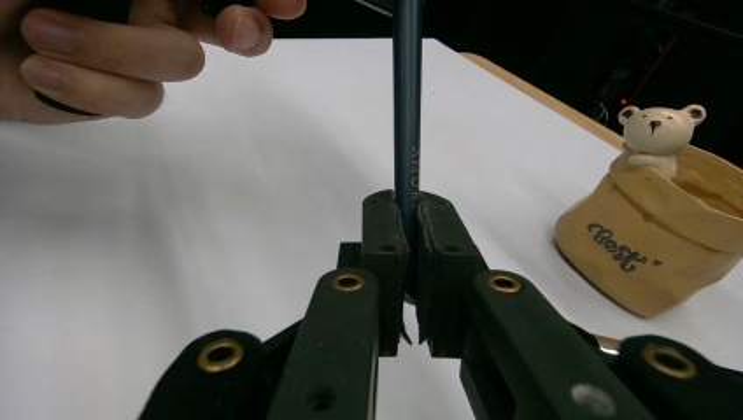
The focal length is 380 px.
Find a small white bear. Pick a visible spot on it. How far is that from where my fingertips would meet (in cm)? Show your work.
Where the fingertips would meet: pixel (400, 232), depth ≈ 11.2 cm
Small white bear: pixel (659, 126), depth ≈ 18.2 cm
Ahead = object depth − fingertip depth = 18.2 − 11.2 = 7.0 cm
Right of the fingertips ≈ 13.1 cm
Down from the fingertips ≈ -4.7 cm
Total distance = √(ahead² + right² + down²) = √(7.0² + 13.1² + (-4.7)²) = 15.6 cm
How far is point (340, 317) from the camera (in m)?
0.06
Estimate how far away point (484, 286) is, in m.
0.07
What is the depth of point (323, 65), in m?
0.41
